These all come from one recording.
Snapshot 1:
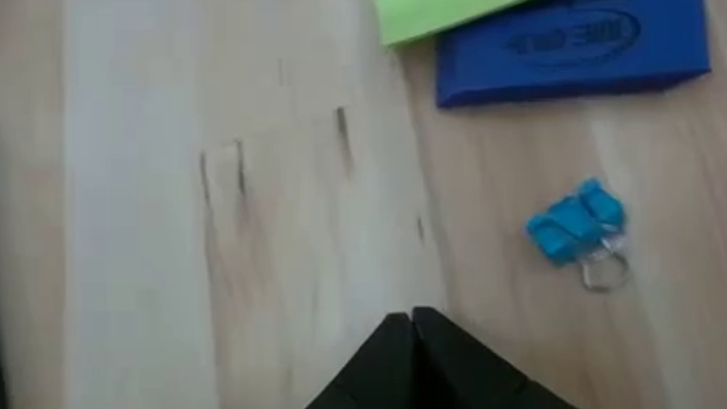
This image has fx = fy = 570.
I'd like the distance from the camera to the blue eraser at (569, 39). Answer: The image puts the blue eraser at (569, 39) at a depth of 4.1 inches.
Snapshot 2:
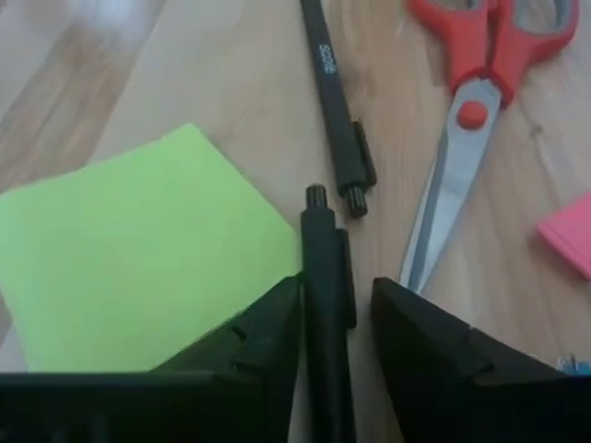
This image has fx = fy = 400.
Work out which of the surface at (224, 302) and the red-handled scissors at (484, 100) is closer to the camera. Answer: Between the red-handled scissors at (484, 100) and the surface at (224, 302), the nearer to the camera turns out to be the surface at (224, 302).
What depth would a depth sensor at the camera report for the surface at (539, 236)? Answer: In this image, the depth of the surface at (539, 236) is roughly 4.7 inches.
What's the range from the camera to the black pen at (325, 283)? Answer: The depth of the black pen at (325, 283) is 4.2 inches.
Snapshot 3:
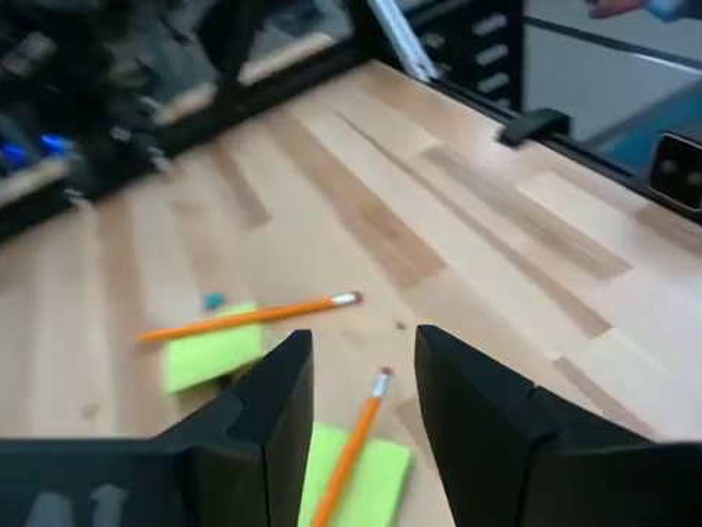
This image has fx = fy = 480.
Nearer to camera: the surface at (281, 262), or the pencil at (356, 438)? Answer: Weighing the surface at (281, 262) against the pencil at (356, 438) for camera distance, the nearer is the pencil at (356, 438).
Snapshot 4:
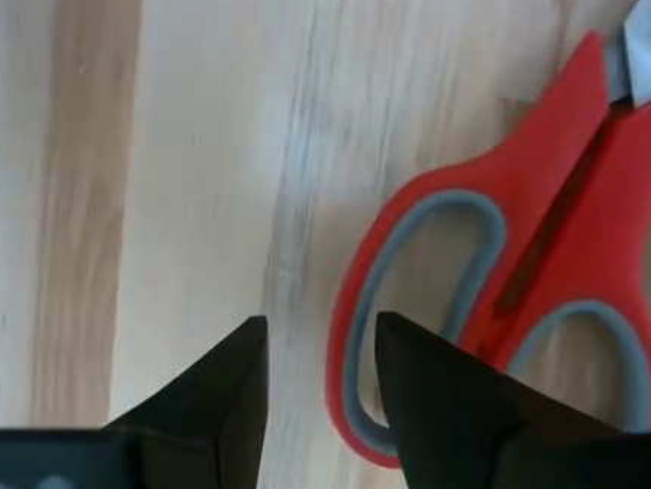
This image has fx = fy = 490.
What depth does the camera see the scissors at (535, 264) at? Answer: The scissors at (535, 264) appear at a camera distance of 4.2 inches.
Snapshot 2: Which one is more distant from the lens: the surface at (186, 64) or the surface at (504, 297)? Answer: When the surface at (186, 64) and the surface at (504, 297) are compared by camera distance, the farther is the surface at (186, 64).
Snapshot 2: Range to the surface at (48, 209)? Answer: The estimated depth of the surface at (48, 209) from the camera is 4.9 inches.
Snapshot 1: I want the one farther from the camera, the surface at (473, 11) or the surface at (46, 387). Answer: Looking at the surface at (473, 11) and the surface at (46, 387), the one further back is the surface at (46, 387).
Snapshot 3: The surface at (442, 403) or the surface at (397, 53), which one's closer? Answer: Of the surface at (397, 53) and the surface at (442, 403), the camera is closer to the surface at (442, 403).
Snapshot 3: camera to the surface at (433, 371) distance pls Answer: The camera sees the surface at (433, 371) at a depth of 3.6 inches.
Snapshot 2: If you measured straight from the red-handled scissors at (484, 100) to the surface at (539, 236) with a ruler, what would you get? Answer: The 3D distance between the red-handled scissors at (484, 100) and the surface at (539, 236) comes to 2.3 inches.
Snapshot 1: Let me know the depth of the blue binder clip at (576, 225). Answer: Judging by eye, the blue binder clip at (576, 225) is 3.9 inches from the camera.
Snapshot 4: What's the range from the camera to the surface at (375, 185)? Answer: The depth of the surface at (375, 185) is 4.5 inches.
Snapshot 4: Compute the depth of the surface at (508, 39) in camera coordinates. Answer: The image puts the surface at (508, 39) at a depth of 4.1 inches.
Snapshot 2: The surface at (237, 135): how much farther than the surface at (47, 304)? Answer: The additional distance from the camera to the surface at (237, 135), beyond the surface at (47, 304), is 1.7 inches.
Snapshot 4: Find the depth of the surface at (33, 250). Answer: Judging by eye, the surface at (33, 250) is 5.4 inches from the camera.
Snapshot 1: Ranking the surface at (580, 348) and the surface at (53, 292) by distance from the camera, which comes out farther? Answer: Of the surface at (580, 348) and the surface at (53, 292), the one sitting further away is the surface at (53, 292).
